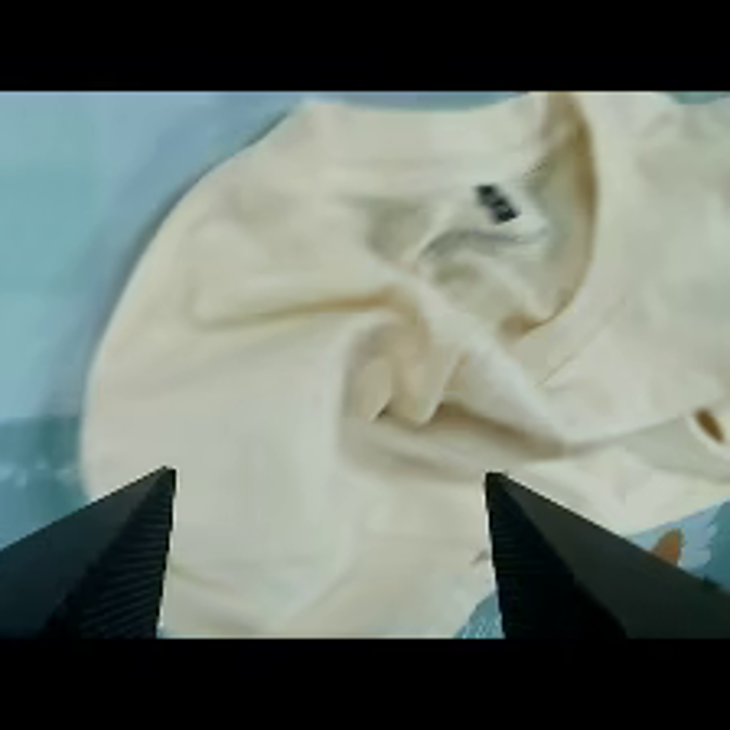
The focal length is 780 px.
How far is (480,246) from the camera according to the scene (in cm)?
32.8

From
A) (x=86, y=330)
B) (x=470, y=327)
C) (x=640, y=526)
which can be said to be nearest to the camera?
(x=86, y=330)

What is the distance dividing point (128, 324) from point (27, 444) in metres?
0.05

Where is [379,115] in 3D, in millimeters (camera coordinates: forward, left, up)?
(283, -14, 95)

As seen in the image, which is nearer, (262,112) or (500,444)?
(262,112)

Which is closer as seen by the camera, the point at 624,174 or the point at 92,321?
the point at 92,321

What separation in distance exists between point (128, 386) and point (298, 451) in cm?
7.4

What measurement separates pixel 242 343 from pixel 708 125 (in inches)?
10.95

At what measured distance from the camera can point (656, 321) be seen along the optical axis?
410 millimetres

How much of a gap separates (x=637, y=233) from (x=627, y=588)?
341 mm

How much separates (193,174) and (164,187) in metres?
0.01

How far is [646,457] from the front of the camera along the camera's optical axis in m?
0.44

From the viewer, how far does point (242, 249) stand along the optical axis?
26.2 centimetres

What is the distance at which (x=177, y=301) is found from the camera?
0.833 ft

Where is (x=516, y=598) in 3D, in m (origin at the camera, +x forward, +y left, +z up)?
(0.104, -0.023, -0.029)

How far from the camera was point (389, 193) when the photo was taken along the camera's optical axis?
0.29 meters

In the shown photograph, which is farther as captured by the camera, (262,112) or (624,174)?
(624,174)

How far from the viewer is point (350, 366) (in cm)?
30.4

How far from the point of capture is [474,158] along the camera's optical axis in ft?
1.03

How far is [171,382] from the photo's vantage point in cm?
25.9

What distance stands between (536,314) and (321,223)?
129 mm

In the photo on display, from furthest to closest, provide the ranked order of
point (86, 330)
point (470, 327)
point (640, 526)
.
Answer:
point (640, 526), point (470, 327), point (86, 330)

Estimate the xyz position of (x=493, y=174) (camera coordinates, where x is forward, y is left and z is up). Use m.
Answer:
(0.322, -0.063, 0.084)
